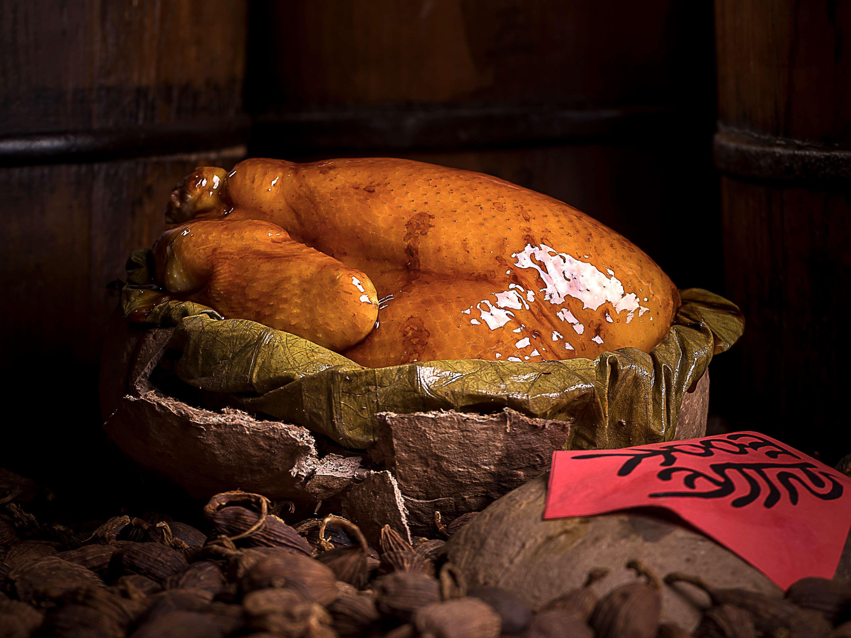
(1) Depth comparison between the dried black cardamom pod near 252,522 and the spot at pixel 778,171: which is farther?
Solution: My answer is the spot at pixel 778,171.
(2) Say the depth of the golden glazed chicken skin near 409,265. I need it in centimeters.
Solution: About 53.6 cm.
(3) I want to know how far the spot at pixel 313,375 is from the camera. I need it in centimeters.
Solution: About 48.6 cm.
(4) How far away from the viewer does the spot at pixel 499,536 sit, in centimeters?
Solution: Roughly 45.0 cm from the viewpoint.
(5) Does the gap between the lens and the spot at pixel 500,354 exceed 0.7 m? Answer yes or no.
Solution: no
